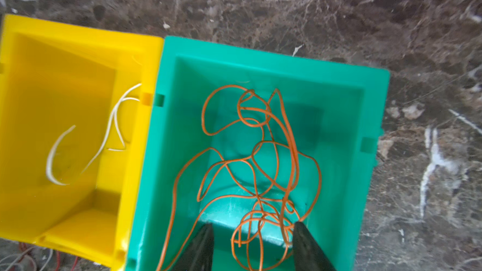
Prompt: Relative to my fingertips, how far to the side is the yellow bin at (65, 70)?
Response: left 15.8 cm

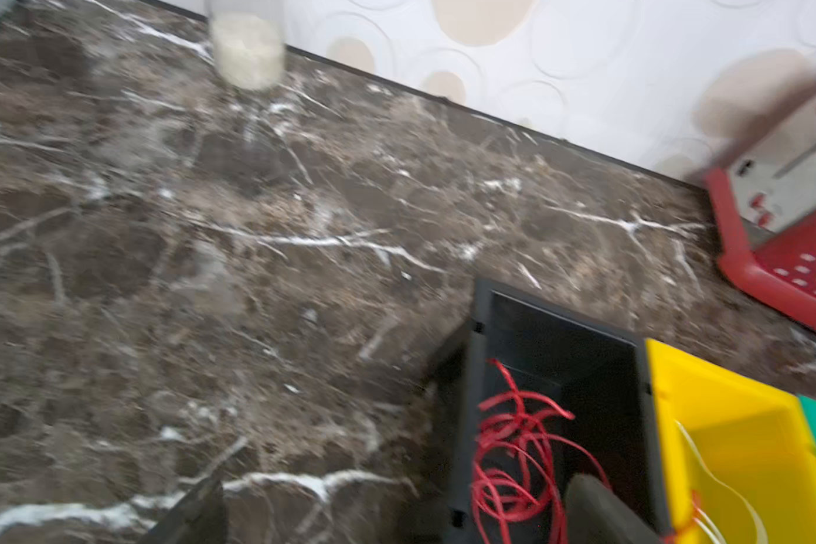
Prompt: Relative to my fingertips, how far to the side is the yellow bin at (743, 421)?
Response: right 24.7 cm

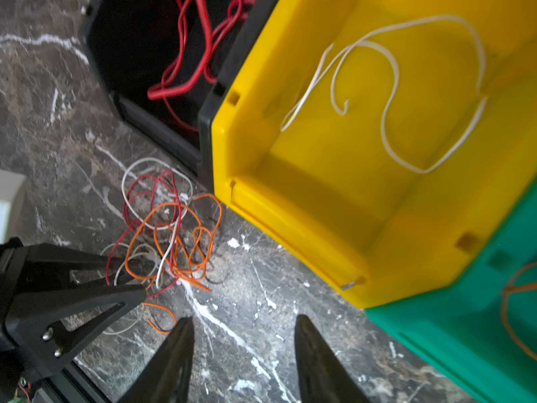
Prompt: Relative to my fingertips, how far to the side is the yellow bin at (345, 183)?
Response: right 7.4 cm

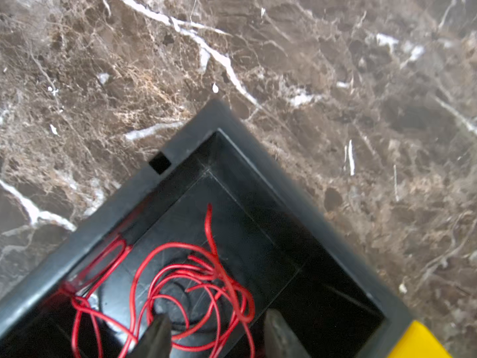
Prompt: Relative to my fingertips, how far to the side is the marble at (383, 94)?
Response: right 13.7 cm

